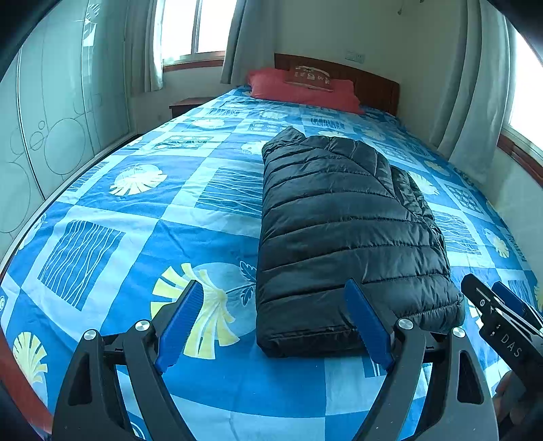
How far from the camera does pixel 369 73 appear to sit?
1.291 m

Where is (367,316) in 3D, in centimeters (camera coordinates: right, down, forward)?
(4.2, 4.1, 8.1)

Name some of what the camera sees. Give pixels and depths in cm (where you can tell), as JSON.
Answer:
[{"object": "wooden headboard", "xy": [373, 81], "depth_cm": 132.1}, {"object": "blue patterned bed", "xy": [143, 210], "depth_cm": 29.3}, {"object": "red pillow", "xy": [302, 90], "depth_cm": 118.8}, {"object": "wardrobe", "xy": [51, 119]}, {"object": "black quilted puffer jacket", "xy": [346, 231], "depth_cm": 19.2}, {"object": "nightstand", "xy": [187, 105], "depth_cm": 140.1}]

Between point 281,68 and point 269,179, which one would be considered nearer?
point 269,179

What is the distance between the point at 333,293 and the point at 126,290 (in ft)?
0.753

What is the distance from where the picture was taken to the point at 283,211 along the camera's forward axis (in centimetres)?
23.4

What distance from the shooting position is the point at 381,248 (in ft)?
0.574

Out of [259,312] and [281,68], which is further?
[281,68]

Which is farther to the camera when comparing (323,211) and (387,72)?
(387,72)

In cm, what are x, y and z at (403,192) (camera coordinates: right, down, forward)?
(19.2, -5.1, 26.3)

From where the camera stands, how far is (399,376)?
1.66 inches

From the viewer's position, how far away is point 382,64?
4.029ft

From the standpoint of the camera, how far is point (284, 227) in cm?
21.9

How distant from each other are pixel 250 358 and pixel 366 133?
96.9 centimetres

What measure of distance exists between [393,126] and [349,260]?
151.4 cm

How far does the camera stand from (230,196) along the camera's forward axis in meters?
0.350

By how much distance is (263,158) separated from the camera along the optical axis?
39.4cm

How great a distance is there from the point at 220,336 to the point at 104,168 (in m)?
0.505
